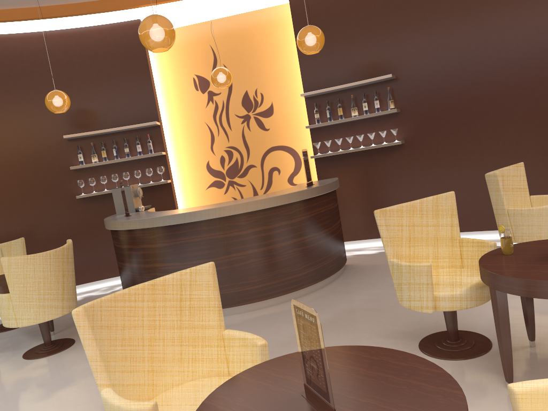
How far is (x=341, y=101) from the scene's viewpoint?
6633 mm

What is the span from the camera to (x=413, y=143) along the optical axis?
635 centimetres

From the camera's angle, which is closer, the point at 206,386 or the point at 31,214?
the point at 206,386

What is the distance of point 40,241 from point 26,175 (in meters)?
0.97

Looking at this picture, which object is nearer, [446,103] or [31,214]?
[446,103]

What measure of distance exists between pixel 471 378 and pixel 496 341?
55 cm

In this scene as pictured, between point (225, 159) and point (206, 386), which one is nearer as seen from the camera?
point (206, 386)

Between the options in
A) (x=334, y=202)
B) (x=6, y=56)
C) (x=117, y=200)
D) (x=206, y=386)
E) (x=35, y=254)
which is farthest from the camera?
(x=6, y=56)

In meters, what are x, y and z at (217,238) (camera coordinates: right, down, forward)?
(-0.55, 0.32, 4.64)

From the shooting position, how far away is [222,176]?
7870 mm

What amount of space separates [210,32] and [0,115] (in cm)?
333

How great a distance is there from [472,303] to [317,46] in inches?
122

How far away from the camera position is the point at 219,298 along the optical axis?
2.38 meters

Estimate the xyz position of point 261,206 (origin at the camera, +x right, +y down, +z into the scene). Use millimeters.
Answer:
(-118, 13, 4654)

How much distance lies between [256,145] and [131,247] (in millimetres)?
3295

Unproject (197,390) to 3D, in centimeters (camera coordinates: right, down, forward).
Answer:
(-36, 87, 223)

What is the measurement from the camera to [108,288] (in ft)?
22.8

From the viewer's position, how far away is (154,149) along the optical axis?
23.4ft

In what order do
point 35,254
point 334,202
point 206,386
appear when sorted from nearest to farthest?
1. point 206,386
2. point 35,254
3. point 334,202

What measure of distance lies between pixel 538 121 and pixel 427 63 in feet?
4.95

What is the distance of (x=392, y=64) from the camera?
6300mm

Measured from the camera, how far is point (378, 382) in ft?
5.22

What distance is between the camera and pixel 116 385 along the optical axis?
203 centimetres
